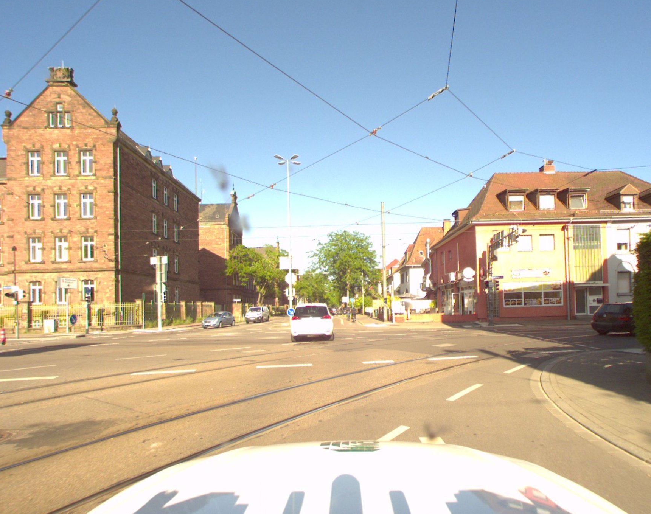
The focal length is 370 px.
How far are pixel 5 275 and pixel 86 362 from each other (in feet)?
110

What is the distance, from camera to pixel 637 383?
5823 mm

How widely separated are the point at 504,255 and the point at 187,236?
39321 mm

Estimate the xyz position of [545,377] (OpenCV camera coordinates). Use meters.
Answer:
(4.39, 2.36, 6.85)

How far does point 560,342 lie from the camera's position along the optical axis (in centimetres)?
1264

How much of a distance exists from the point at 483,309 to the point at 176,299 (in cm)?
3598

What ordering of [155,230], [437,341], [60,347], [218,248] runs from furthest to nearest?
1. [218,248]
2. [155,230]
3. [60,347]
4. [437,341]

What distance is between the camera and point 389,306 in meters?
36.0

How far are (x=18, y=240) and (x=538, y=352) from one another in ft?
135

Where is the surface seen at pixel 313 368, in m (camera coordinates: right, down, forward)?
(-0.27, 2.67, 8.62)

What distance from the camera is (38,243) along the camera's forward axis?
34.4 meters

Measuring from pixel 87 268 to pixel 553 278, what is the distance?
38.7 metres

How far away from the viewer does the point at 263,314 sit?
1683 inches

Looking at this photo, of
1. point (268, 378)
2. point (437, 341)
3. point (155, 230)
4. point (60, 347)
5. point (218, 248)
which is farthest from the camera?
point (218, 248)

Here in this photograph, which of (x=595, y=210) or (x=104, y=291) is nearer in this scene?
(x=595, y=210)

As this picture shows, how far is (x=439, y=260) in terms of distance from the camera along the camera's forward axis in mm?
37965

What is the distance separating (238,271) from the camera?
243 feet

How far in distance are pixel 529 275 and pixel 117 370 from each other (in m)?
26.9

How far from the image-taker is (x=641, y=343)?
5.77 m

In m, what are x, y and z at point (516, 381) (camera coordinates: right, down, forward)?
(3.70, 2.37, 6.67)

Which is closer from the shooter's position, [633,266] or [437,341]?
[633,266]

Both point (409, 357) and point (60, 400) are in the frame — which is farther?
point (409, 357)

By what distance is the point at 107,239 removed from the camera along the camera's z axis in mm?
33978
